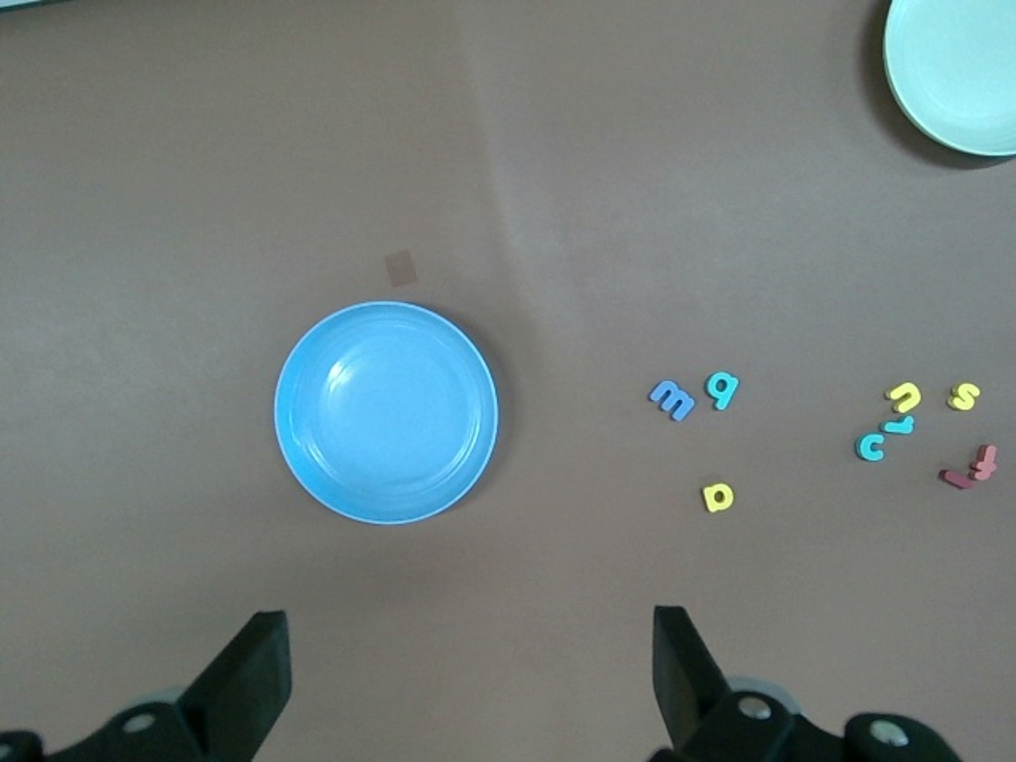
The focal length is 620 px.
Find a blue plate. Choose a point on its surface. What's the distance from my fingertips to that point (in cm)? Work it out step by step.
Where the fingertips would meet: at (474, 620), depth ≈ 16.4 cm
Blue plate: at (386, 397), depth ≈ 56.2 cm
Ahead = object depth - fingertip depth = 56.2 - 16.4 = 39.8 cm
Right of the fingertips ≈ -10.5 cm
Down from the fingertips ≈ -5.3 cm
Distance = sqrt(ahead^2 + right^2 + down^2) = sqrt(39.8^2 + (-10.5)^2 + (-5.3)^2) = 41.5 cm
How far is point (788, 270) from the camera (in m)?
0.56
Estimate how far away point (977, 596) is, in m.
0.57
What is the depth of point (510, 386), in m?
0.56
